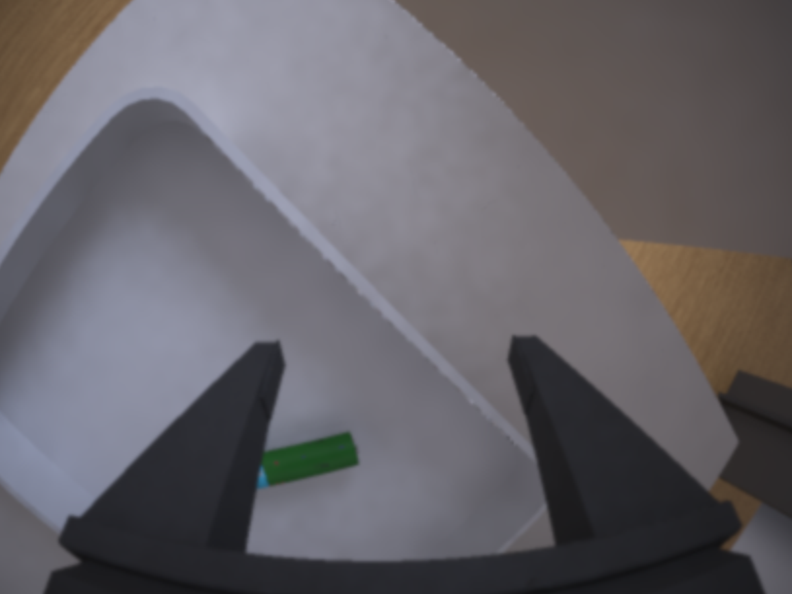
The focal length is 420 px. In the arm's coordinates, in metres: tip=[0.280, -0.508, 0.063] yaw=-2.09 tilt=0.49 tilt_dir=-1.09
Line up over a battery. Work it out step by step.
Battery: at (308, 460)
Where the gripper would land: (332, 286)
Gap right in the image ≈ -0.020 m
Gap up in the image ≈ -0.080 m
Image right, in the arm's axes = (cos(yaw), sin(yaw)) = (cos(-2.09), sin(-2.09)) = (-0.496, -0.868)
Image up, in the arm's axes = (-sin(yaw), cos(yaw)) = (0.868, -0.496)
Move = gap right × image right + gap up × image up = -0.020 × (-0.496, -0.868) + (-0.080) × (0.868, -0.496) = (-0.060, 0.057) m
New position = tip + move = (0.280, -0.508) + (-0.060, 0.057) = (0.220, -0.451) m
Distance to move = √((-0.060)² + 0.057²) = 0.083 m
Lined up before moving (within 0.02 m)? 0.083 ≥ 0.02, so no
